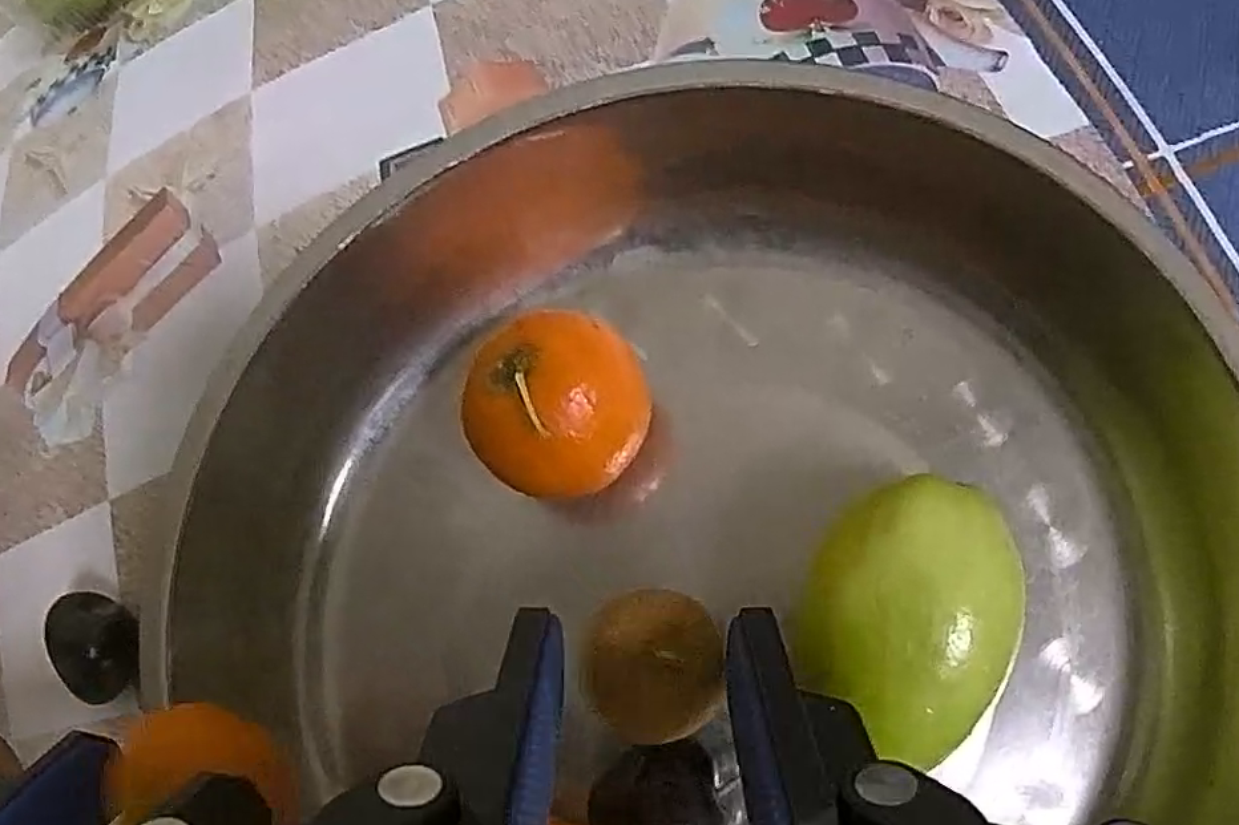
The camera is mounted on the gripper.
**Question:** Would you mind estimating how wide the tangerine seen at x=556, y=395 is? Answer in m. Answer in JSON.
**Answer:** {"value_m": 0.036}

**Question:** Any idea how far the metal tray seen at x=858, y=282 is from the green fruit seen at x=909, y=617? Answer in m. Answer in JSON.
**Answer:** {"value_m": 0.080}

